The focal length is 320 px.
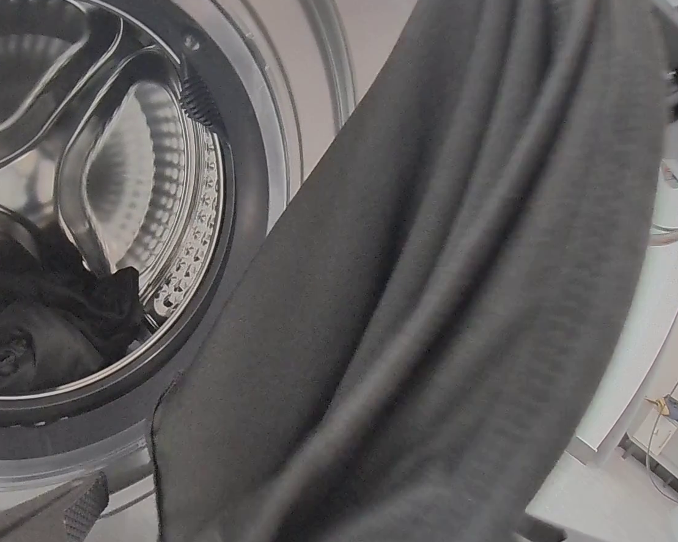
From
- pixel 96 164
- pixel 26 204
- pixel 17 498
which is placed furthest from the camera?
pixel 96 164

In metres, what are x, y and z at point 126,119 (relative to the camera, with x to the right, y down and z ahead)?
(-0.271, -0.220, 0.351)

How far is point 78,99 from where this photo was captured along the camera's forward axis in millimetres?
275

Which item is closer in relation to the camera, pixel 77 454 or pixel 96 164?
pixel 77 454

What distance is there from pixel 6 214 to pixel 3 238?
0.03 meters

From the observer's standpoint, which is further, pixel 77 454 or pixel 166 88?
pixel 166 88

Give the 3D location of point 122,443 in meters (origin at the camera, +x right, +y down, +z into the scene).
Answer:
(-0.154, 0.127, 0.174)

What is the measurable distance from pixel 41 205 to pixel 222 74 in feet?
1.03

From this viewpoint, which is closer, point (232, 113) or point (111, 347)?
point (232, 113)

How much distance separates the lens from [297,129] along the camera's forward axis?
20.9 cm

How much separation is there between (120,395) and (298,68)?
28.0 cm

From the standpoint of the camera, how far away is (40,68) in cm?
22.8

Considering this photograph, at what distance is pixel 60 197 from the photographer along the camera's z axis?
293mm

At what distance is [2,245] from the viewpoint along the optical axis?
0.818 feet

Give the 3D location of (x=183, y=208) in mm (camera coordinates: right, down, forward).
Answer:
(-240, -106, 461)

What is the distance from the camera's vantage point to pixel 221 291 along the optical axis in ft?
0.80

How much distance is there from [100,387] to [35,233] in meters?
0.24

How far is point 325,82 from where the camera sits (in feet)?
0.68

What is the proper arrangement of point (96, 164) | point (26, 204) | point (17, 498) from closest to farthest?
point (17, 498)
point (26, 204)
point (96, 164)

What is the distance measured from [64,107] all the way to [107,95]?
59mm

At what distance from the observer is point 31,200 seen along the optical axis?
10.32 inches

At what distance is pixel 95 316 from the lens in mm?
275

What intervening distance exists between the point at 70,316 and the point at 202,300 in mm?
168
